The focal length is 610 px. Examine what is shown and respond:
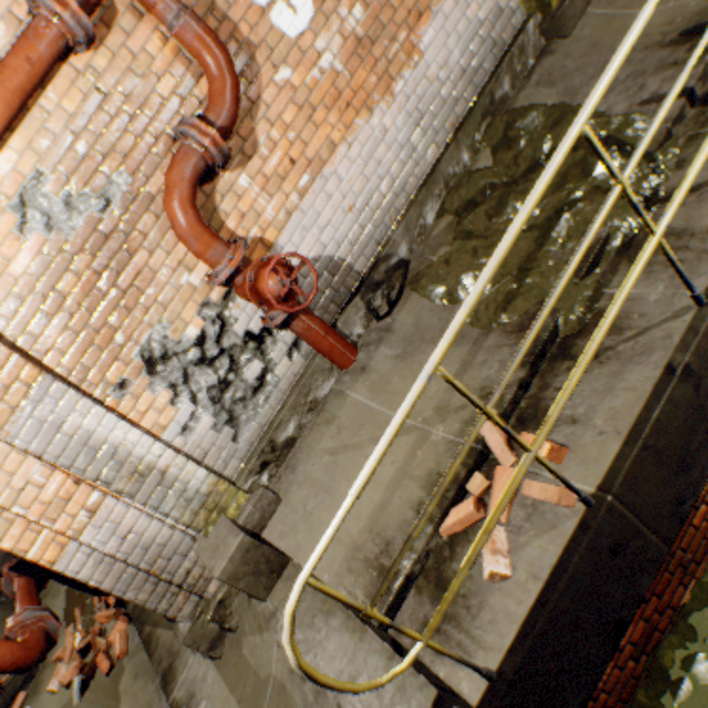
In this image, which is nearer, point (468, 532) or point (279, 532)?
point (468, 532)

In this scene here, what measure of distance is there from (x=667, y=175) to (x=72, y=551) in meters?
4.68

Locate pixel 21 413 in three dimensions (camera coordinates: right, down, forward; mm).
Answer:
(-2001, 366, 3503)

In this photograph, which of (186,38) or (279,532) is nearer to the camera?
(186,38)

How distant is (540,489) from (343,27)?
11.5 ft

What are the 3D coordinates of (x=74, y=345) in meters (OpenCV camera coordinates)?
(-1.81, -0.04, 3.83)

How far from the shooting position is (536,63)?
5418 millimetres

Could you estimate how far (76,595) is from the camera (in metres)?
7.41

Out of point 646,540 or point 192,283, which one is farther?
point 192,283

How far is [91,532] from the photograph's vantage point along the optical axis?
3862mm

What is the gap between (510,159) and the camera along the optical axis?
4.94 m

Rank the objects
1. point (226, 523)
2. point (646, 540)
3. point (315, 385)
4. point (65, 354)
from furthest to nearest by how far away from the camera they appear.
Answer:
point (315, 385) > point (226, 523) > point (65, 354) > point (646, 540)

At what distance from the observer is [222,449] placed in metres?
4.41

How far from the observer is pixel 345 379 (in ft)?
15.3

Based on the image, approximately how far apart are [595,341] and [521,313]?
4.03 feet

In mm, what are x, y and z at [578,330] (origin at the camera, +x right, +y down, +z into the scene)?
(1389, -126, 3918)

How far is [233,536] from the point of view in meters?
3.96

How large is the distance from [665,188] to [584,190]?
482 millimetres

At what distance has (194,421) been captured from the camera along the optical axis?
4275 mm

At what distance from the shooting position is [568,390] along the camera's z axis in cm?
293

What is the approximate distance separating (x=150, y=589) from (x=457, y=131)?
433cm

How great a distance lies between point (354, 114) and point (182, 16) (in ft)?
4.58

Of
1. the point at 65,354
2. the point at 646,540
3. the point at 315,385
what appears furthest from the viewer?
the point at 315,385
